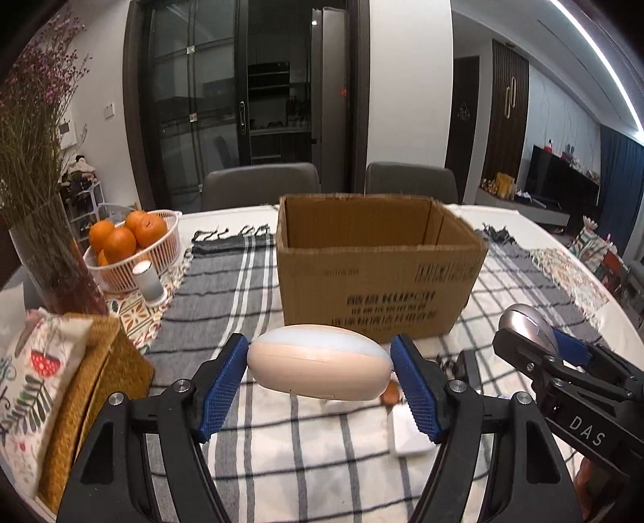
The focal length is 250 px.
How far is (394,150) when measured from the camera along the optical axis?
54.38 inches

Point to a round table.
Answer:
(603, 282)

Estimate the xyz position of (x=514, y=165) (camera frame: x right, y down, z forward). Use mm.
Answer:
(2410, -1326, 2117)

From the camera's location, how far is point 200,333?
12.61 inches

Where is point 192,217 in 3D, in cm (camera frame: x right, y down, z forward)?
(-37.9, -16.8, 65.8)

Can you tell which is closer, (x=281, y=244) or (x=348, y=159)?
(x=281, y=244)

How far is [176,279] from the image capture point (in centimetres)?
41.6

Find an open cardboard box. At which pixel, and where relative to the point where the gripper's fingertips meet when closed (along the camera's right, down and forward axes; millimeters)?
(375,276), offset (53, -32, 101)

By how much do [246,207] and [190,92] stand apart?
1.17m

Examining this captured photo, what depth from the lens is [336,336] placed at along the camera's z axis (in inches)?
4.02

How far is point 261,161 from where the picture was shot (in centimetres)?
309.0

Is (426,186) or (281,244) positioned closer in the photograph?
(281,244)

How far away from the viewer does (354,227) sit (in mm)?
356

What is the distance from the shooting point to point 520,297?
37.2 cm

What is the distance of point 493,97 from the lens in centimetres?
166.0

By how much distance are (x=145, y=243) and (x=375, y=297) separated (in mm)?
418

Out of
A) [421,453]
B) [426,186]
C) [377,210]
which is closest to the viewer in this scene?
[421,453]

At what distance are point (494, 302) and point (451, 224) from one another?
19.7 centimetres

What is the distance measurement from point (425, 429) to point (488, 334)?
0.34 metres

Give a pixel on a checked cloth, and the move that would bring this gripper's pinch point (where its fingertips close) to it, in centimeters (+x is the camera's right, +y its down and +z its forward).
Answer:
(249, 290), offset (-11.4, -0.7, 26.7)
